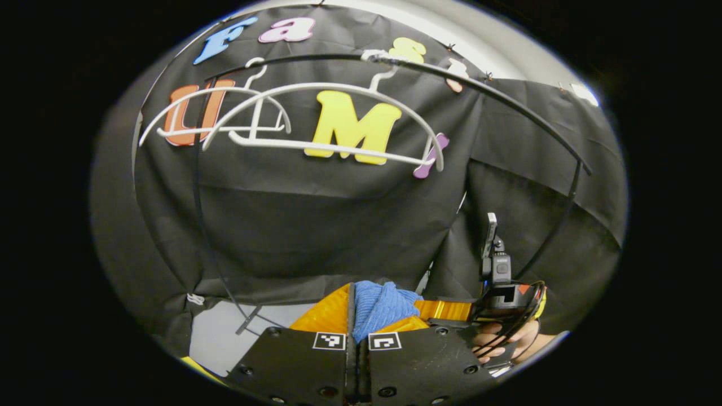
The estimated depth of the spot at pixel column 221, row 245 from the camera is 0.61 m.
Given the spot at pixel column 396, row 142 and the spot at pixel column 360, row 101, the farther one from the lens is the spot at pixel column 396, row 142.
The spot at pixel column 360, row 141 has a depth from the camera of 0.64 m.
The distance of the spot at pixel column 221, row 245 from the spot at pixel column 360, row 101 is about 0.89 m.
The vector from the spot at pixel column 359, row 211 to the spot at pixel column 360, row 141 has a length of 0.32 m.
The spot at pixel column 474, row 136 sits 0.66 m from the camera.
